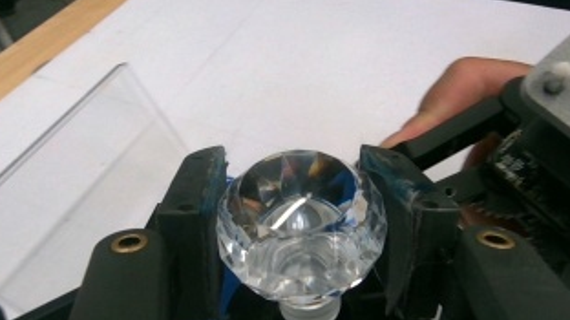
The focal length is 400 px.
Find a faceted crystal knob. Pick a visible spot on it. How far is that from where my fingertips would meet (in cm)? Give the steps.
Where the fingertips would meet: at (290, 188), depth: about 10.8 cm
Faceted crystal knob: at (300, 207), depth: about 9.1 cm
Forward = object depth - fingertip depth = 9.1 - 10.8 = -1.7 cm
Right of the fingertips: about 0.2 cm
Down from the fingertips: about 0.5 cm
Straight-line distance = sqrt(forward^2 + right^2 + down^2) = sqrt((-1.7)^2 + 0.2^2 + 0.5^2) = 1.8 cm
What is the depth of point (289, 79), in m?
0.359
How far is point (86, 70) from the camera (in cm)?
38.1
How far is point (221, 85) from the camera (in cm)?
35.9
